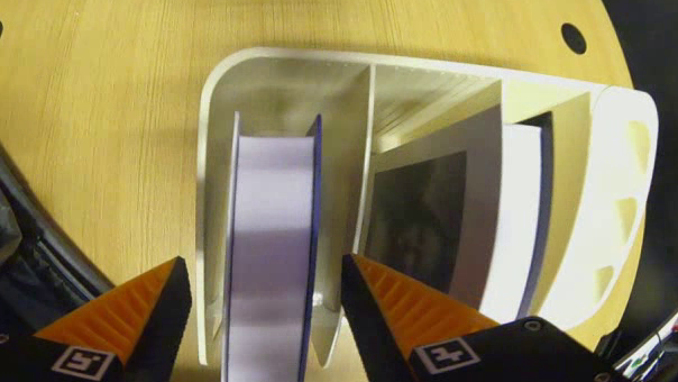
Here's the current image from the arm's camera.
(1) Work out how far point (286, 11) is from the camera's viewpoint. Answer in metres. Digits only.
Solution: 0.340
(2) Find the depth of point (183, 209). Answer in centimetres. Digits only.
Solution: 32.9
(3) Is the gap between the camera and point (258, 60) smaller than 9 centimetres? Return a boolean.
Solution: False
